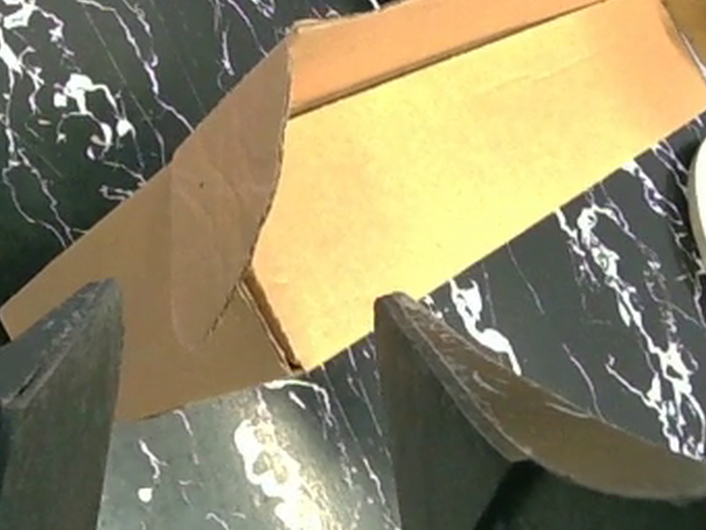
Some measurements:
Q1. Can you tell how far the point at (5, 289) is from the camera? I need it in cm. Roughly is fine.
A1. about 34 cm

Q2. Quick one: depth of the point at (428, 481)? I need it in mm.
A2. about 104 mm

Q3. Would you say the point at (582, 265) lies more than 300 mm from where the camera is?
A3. yes

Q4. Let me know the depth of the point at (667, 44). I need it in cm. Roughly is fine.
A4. about 35 cm

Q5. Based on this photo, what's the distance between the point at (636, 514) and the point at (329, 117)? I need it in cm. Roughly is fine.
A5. about 19 cm

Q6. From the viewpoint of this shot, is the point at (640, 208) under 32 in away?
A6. yes

